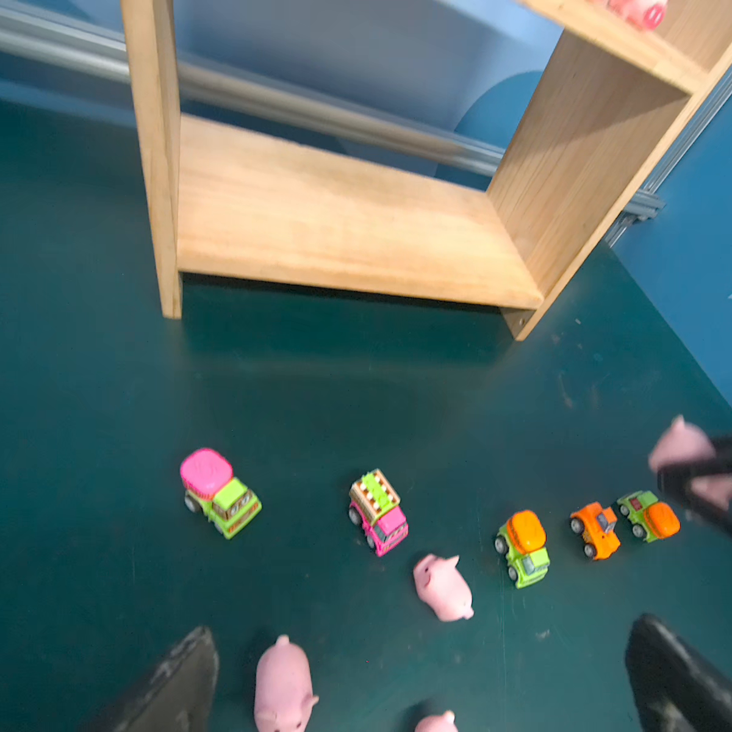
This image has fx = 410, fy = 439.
In pixel coordinates where y counts downward from the top row, which of the pink truck or the pink pig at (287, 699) has the larger y value? the pink pig
Would pushing the pink pig toward the gripper mean moving it leftward in the camera's view? no
